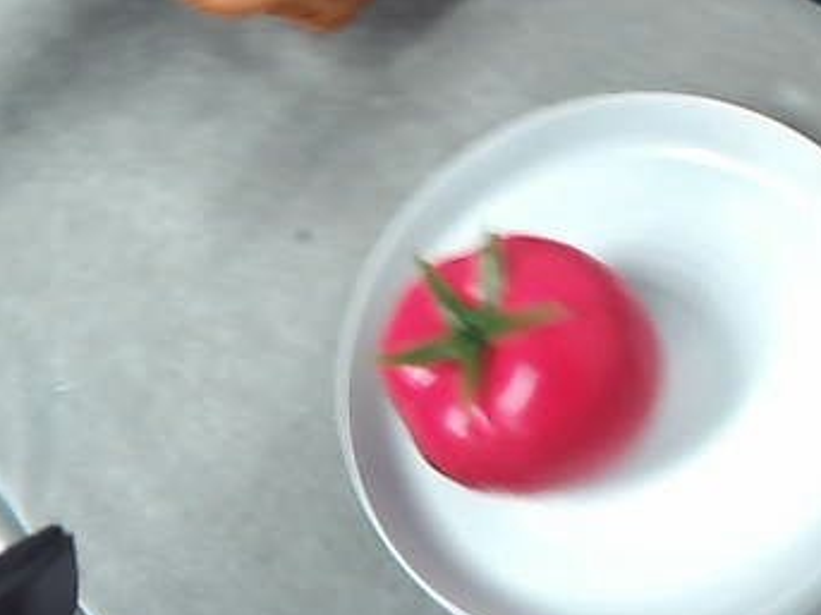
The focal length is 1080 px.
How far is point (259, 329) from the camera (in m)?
0.41
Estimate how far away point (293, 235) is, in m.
0.42
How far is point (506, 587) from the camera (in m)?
0.33
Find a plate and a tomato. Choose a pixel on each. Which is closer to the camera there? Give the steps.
Plate: at (779, 283), depth ~ 34.1 cm
Tomato: at (518, 362), depth ~ 29.3 cm
Compare the depths: 29.3 < 34.1
Closer to the camera: tomato
